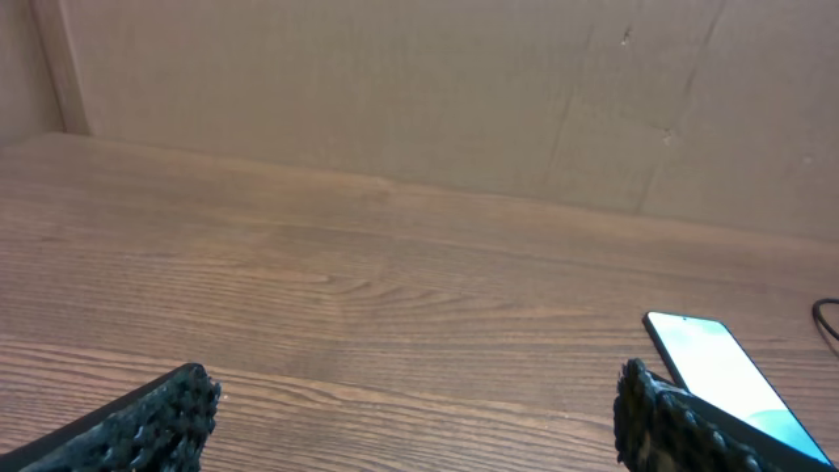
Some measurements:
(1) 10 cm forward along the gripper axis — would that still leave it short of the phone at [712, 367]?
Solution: yes
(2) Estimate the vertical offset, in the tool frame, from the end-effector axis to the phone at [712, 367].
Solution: You'd move 17.3 cm down.
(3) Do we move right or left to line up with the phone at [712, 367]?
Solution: The phone at [712, 367]? right.
